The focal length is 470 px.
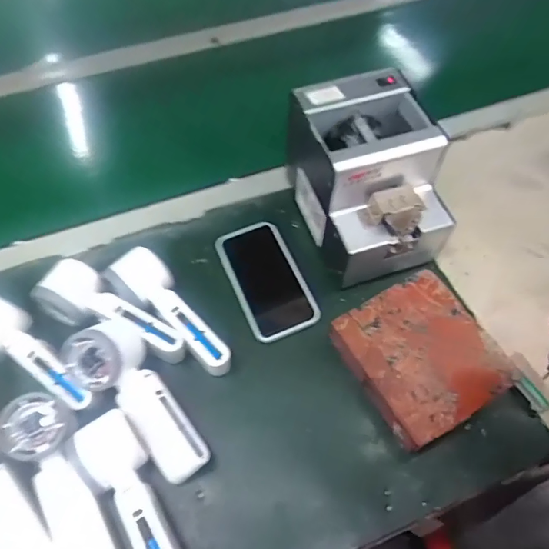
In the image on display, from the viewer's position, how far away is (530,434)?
457 mm

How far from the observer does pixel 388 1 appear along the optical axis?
0.846m

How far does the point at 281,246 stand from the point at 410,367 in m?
0.205

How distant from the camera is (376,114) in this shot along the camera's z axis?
1.669 feet

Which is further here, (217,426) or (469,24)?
(469,24)

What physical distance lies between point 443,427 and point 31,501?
362mm

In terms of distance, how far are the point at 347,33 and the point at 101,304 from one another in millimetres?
705

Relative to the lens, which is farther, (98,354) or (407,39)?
(407,39)

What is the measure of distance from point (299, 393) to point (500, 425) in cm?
20.0

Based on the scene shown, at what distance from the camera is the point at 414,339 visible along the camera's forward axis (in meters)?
0.465

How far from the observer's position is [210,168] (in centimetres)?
110.1

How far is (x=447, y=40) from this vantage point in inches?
40.78

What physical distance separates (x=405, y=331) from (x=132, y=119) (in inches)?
29.19

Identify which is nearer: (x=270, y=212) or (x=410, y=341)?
(x=410, y=341)

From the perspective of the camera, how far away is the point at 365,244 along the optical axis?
0.474 metres

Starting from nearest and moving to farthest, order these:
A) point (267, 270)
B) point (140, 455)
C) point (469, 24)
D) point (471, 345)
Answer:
point (140, 455), point (471, 345), point (267, 270), point (469, 24)

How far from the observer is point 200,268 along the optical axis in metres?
0.552

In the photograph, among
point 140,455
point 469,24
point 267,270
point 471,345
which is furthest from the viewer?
point 469,24

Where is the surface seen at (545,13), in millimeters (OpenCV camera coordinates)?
(616, -593, 1063)

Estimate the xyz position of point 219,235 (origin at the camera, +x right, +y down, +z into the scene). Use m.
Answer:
(-0.067, -0.047, 0.569)

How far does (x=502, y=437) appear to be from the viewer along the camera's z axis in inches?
17.94

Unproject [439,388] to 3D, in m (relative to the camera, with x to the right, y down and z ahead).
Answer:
(0.155, 0.108, 0.441)

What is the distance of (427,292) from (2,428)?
42.1 centimetres
